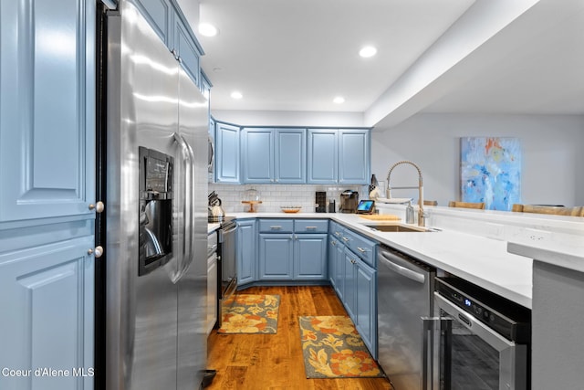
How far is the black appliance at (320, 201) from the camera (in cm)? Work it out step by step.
Edge pixels: (320, 191), (320, 212)
True size ≈ 34.9 cm
Size in pixels = 212 − 191 = 21 px
Focal length ≈ 290 px
Distance = focal length × true size ÷ size in pixels = 290 × 34.9 ÷ 21 = 482.0 cm
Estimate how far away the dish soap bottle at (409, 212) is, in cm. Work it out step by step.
Edge pixels: (409, 201), (409, 223)
True size ≈ 20.6 cm
Size in pixels = 223 − 201 = 22 px
Distance = focal length × true size ÷ size in pixels = 290 × 20.6 ÷ 22 = 271.5 cm
